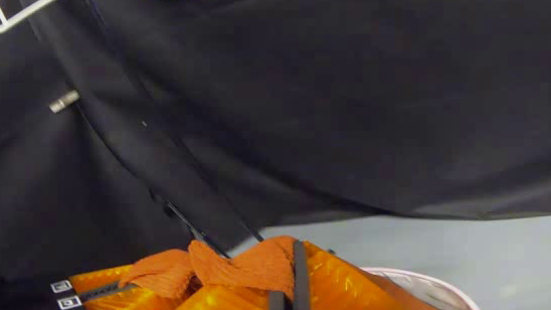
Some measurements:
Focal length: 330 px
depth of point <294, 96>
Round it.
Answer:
about 28 in
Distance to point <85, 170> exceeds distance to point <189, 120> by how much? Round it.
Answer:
about 6 in
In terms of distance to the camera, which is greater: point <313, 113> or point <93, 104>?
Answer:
point <93, 104>
